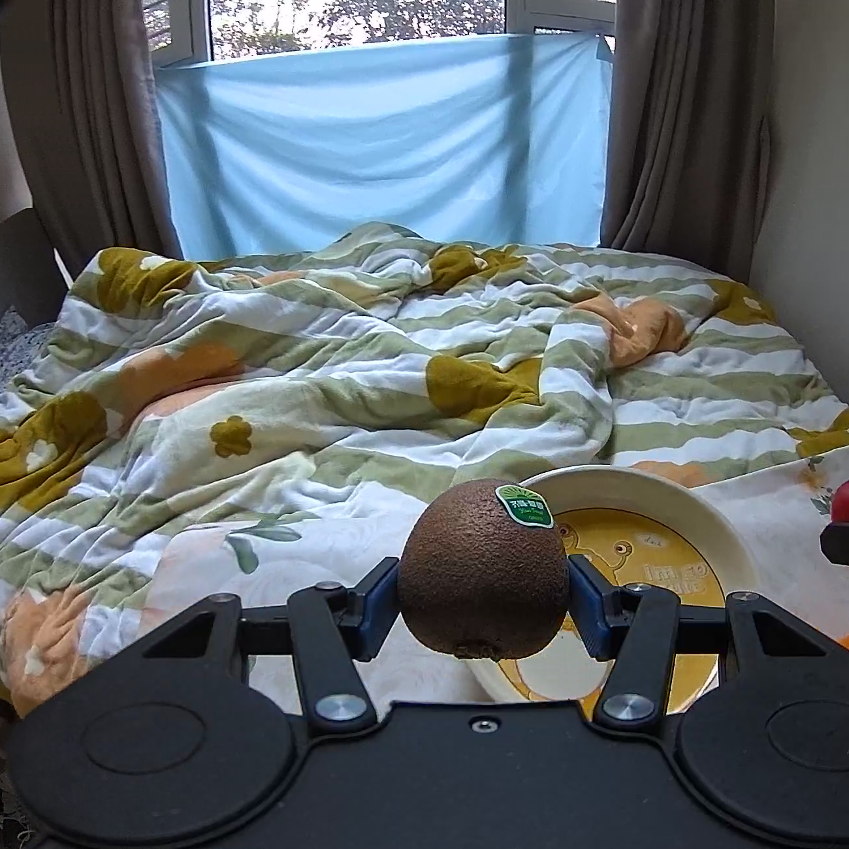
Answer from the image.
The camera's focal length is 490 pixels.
Q1. What width must the gripper clear to close on the kiwi?
A) 9 millimetres
B) 43 millimetres
C) 15 millimetres
D) 25 millimetres
A1. B

Q2. Quick one: depth of the kiwi?
A) 25 millimetres
B) 112 millimetres
C) 12 millimetres
D) 53 millimetres
A2. B

